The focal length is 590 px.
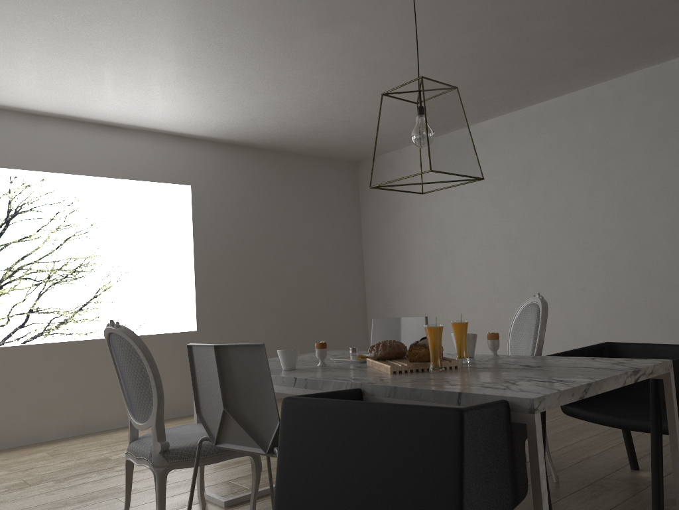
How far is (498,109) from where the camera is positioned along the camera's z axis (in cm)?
492

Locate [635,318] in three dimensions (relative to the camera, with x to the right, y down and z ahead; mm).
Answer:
(2130, 456, 4230)

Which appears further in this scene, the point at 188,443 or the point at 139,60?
the point at 139,60

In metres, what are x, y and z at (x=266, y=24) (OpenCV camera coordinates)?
(-0.40, -1.25, 3.20)

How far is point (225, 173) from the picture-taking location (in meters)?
5.37

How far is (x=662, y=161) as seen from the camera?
4.10 meters

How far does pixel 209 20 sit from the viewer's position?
311cm

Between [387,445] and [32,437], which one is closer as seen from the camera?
[387,445]

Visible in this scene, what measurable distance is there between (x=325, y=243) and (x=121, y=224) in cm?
201

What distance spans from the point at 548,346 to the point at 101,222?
3.85 metres

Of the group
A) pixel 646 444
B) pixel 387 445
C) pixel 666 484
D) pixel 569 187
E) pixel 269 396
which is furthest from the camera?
pixel 569 187

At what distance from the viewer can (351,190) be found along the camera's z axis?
6375mm

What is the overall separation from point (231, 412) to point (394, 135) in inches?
163

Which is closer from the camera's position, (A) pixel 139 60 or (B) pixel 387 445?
(B) pixel 387 445

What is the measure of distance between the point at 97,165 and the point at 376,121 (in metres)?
2.30

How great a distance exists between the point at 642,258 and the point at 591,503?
7.95 ft

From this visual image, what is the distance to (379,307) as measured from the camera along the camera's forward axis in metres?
6.20

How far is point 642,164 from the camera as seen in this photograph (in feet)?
13.8

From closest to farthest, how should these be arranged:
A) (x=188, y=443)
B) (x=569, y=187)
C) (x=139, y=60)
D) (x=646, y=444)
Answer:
(x=188, y=443), (x=646, y=444), (x=139, y=60), (x=569, y=187)

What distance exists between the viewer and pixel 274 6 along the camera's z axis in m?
3.02

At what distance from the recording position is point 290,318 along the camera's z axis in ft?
18.6

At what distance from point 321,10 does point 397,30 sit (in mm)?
516

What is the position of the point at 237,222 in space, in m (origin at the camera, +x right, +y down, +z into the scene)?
(-0.94, -0.30, 5.39)
